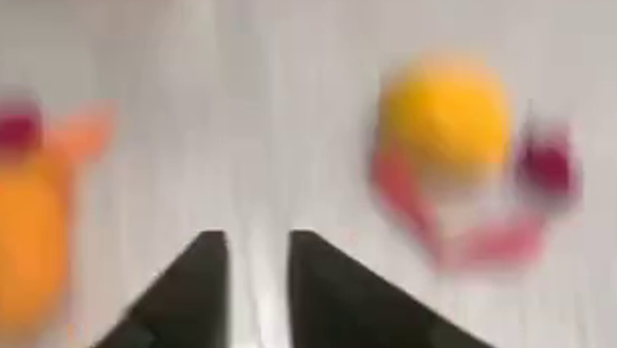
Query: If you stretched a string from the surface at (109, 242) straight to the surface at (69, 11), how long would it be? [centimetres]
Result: 14.3 centimetres
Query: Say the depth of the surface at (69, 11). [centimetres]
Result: 35.6 centimetres
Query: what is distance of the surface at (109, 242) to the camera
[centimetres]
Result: 30.7 centimetres
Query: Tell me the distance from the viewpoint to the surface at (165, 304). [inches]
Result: 3.0 inches
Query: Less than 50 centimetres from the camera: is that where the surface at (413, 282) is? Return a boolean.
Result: true
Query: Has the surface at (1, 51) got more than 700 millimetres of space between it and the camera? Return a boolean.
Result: false
